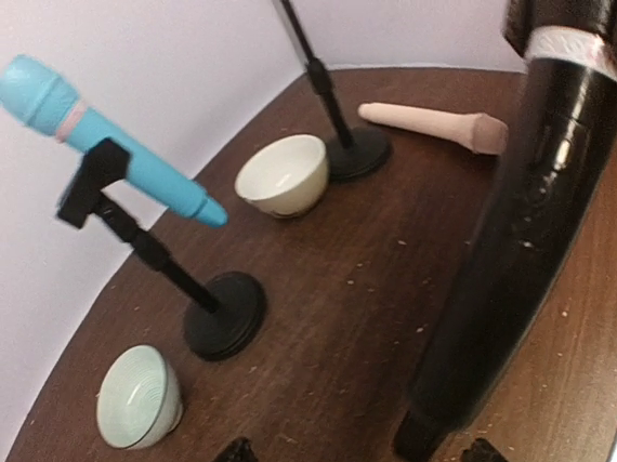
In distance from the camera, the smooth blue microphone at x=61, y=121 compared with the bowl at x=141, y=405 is closer.
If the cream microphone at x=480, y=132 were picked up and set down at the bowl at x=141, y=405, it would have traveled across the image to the left.
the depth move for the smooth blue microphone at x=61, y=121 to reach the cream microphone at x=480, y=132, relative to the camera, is farther
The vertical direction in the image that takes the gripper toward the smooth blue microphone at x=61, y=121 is up.
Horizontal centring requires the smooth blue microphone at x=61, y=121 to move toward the right.
